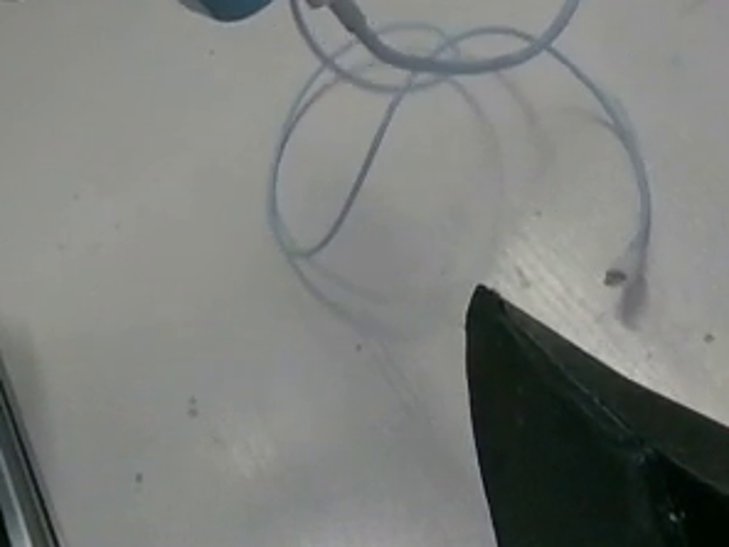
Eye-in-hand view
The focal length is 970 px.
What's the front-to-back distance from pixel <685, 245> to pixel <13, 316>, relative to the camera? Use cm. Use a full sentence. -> How much farther pixel <13, 316> is than pixel <685, 245> from the camera: 10.5 centimetres.
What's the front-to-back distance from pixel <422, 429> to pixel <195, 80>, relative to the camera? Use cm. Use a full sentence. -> How much farther pixel <195, 80> is than pixel <422, 429> from the camera: 12.5 centimetres.
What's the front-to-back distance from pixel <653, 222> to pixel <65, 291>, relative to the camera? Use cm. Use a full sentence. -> How much farther pixel <65, 291> is than pixel <653, 222> from the camera: 9.0 centimetres.
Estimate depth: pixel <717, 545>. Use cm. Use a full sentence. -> The distance between the lens and pixel <717, 545> is 7.1 centimetres.
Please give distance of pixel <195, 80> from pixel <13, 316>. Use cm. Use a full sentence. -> From pixel <195, 80> to pixel <13, 316> it is 16.7 centimetres.
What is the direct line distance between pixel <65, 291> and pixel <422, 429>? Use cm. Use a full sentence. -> The segment joining pixel <65, 291> and pixel <422, 429> has a length of 21.4 centimetres.
